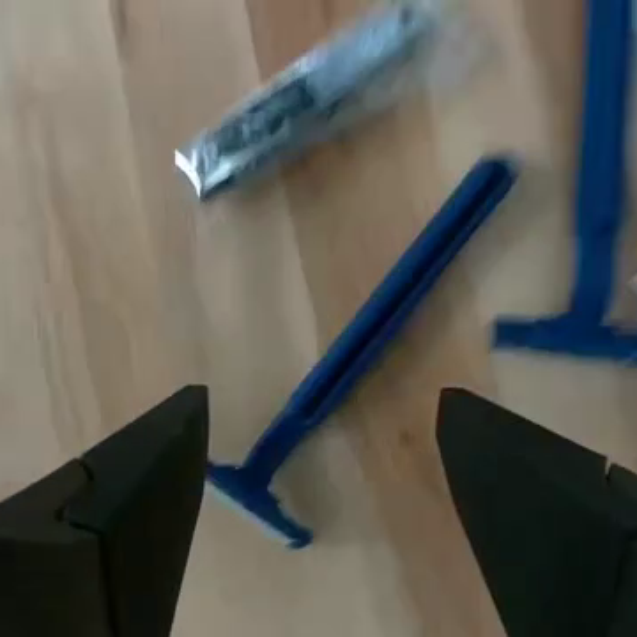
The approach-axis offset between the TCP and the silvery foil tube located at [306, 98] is 7.2 cm.
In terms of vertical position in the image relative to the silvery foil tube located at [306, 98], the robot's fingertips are further down.
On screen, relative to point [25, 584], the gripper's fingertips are higher.
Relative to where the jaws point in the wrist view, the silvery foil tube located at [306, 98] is 6.0 cm up.
